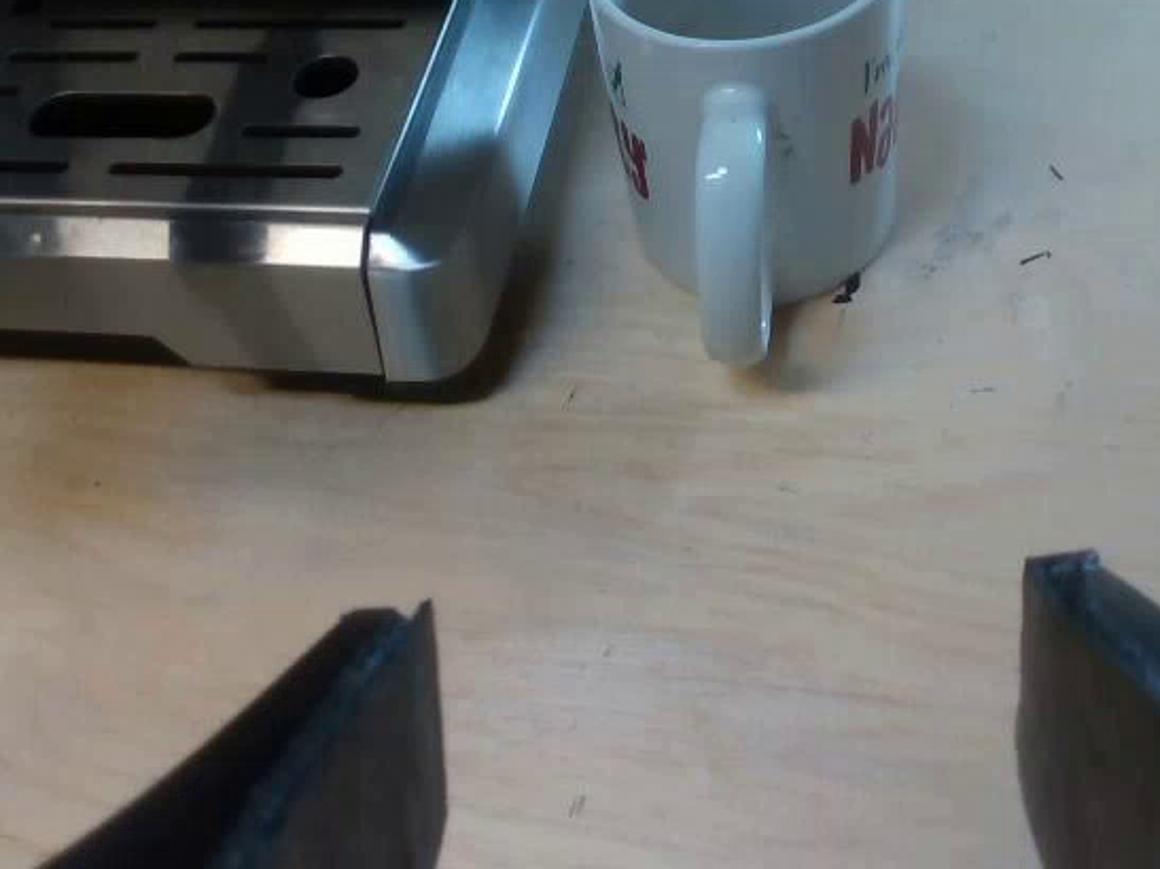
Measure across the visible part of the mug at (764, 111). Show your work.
Actual size ~ 7.5 cm
Opposite edges: (613, 111), (895, 111)
Size in pixels = 895 - 613 = 282 px
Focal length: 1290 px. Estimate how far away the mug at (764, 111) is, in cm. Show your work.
Distance = focal length * actual size / size in pixels = 1290 * 7.5 / 282 = 34.3 cm
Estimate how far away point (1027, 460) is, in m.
0.339
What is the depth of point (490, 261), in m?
0.356
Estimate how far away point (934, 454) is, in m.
0.343
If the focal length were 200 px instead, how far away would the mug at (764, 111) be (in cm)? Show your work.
Distance = focal length * actual size / size in pixels = 200 * 7.5 / 282 = 5.3 cm
